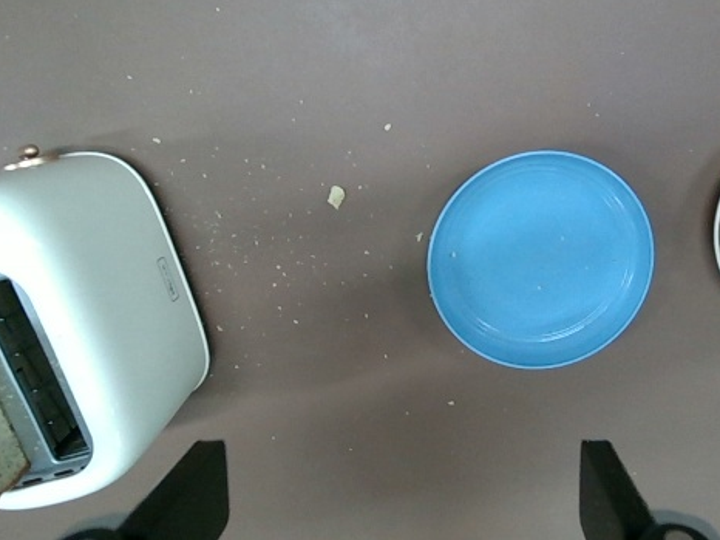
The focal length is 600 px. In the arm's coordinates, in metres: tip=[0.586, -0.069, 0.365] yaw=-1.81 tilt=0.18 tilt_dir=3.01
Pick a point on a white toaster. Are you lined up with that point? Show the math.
White toaster: pixel (70, 296)
Spot straight below the gripper: (422, 183)
Gap right in the picture ~ -0.223 m
Gap up in the picture ~ -0.036 m
Picture right, in the arm's axes = (cos(yaw), sin(yaw)) = (cos(-1.81), sin(-1.81)) = (-0.237, -0.972)
Picture up, in the arm's axes = (-sin(yaw), cos(yaw)) = (0.972, -0.237)
Move = gap right * picture right + gap up * picture up = -0.223 * (-0.237, -0.972) + (-0.036) * (0.972, -0.237) = (0.018, 0.225) m
Goal = tip + move = (0.586, -0.069) + (0.018, 0.225) = (0.604, 0.156) m
Distance to move = sqrt(0.018**2 + 0.225**2) = 0.226 m
Lined up (within 0.02 m)? 0.226 >= 0.02, so no
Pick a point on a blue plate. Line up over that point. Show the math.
Blue plate: pixel (540, 249)
Spot straight below the gripper: (422, 183)
Gap right in the picture ~ 0.103 m
Gap up in the picture ~ -0.062 m
Picture right, in the arm's axes = (cos(yaw), sin(yaw)) = (cos(-1.81), sin(-1.81)) = (-0.237, -0.972)
Picture up, in the arm's axes = (-sin(yaw), cos(yaw)) = (0.972, -0.237)
Move = gap right * picture right + gap up * picture up = 0.103 * (-0.237, -0.972) + (-0.062) * (0.972, -0.237) = (-0.085, -0.085) m
Goal = tip + move = (0.586, -0.069) + (-0.085, -0.085) = (0.501, -0.154) m
Distance to move = sqrt((-0.085)**2 + (-0.085)**2) = 0.120 m
Lined up before moving (within 0.02 m)? 0.120 >= 0.02, so no
